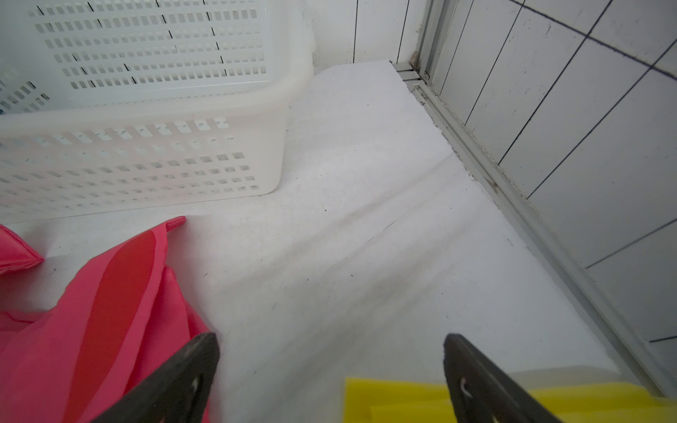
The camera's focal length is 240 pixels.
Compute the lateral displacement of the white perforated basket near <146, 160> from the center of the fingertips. left: 12.7 centimeters
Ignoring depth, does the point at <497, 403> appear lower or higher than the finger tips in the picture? lower
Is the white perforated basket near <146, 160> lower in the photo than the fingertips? no
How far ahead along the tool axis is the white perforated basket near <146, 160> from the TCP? about 9.6 centimeters
